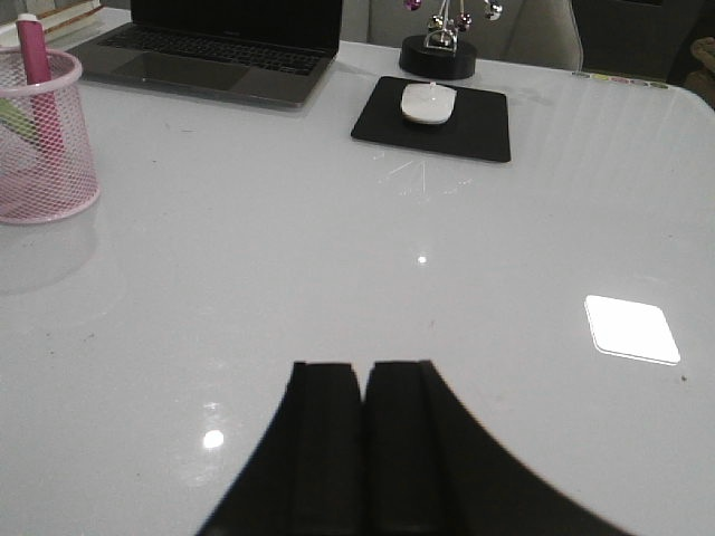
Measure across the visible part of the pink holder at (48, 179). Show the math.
Physical size ≈ 12.4 cm
Edge pixels: (49, 50), (49, 220)
Apparent size = 220 - 50 = 170 px
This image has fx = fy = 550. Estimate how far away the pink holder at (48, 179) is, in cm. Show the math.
Depth = focal length · physical size / apparent size = 550 · 12.4 / 170 = 40.1 cm
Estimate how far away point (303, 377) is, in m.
0.106
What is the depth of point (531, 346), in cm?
34.2
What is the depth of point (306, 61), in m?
0.719
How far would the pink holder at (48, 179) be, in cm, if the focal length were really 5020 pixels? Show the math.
Depth = focal length · physical size / apparent size = 5020 · 12.4 / 170 = 366.2 cm
